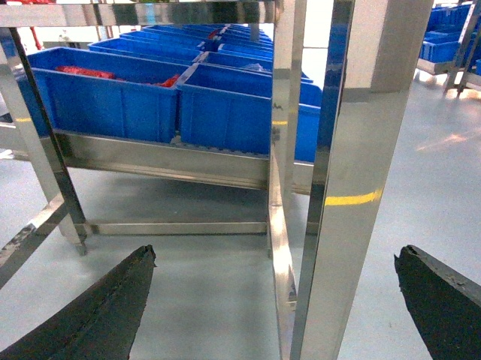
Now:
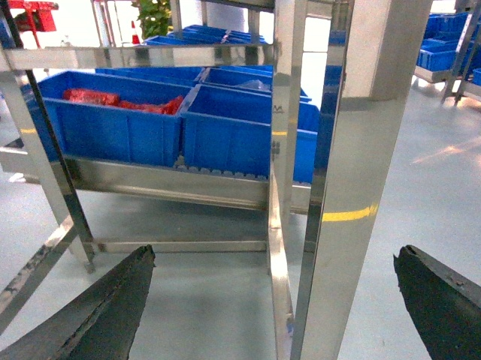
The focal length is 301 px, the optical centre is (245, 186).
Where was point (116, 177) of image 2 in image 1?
[109, 154]
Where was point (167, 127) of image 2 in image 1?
[163, 100]
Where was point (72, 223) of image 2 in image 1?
[62, 201]
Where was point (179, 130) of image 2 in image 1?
[175, 104]
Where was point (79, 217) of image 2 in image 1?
[70, 197]
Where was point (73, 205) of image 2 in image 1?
[64, 184]
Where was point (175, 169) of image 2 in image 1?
[171, 146]
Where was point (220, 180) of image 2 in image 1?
[219, 157]
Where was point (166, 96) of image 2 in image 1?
[163, 75]
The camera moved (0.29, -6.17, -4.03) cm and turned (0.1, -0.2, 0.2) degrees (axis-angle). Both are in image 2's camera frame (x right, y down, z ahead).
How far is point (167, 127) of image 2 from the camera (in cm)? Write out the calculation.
In image 1: (163, 100)
Lens distortion: small
Corrected for the turn = (163, 100) rotated by (-0.1, 0.2, -0.2) degrees = (164, 101)
Disparity in y = 101 - 127 = -26 px
Pixels from centre = 101 - 186 = -85 px
Depth = (focal length * move down - pixels from centre * move ahead) / disparity = (301 * (-6.17) - (-85) * (-4.03)) / (-26) = (-1857.17 - 342.55) / (-26) = -2199.72 / (-26) = 84.6 cm
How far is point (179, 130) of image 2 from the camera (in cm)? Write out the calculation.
In image 1: (175, 104)
Lens distortion: small
Corrected for the turn = (175, 104) rotated by (-0.1, 0.2, -0.2) degrees = (176, 105)
Disparity in y = 105 - 130 = -25 px
Pixels from centre = 105 - 186 = -81 px
Depth = (focal length * move down - pixels from centre * move ahead) / disparity = (301 * (-6.17) - (-81) * (-4.03)) / (-25) = (-1857.17 - 326.43) / (-25) = -2183.6 / (-25) = 87.3 cm
